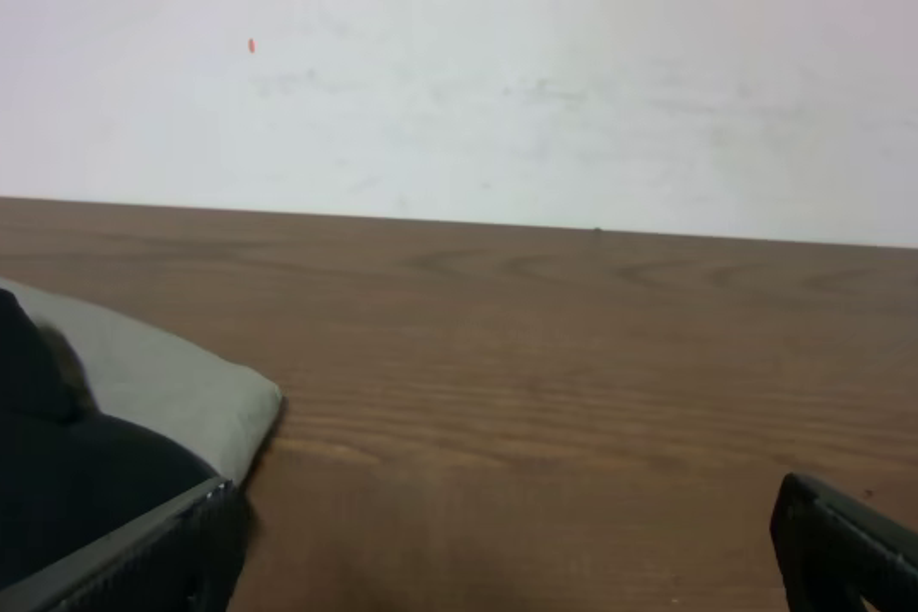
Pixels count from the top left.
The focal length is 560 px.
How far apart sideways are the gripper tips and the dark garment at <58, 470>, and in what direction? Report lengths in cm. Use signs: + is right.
-15.5

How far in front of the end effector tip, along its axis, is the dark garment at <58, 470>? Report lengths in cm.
7.8

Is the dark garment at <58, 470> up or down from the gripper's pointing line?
down

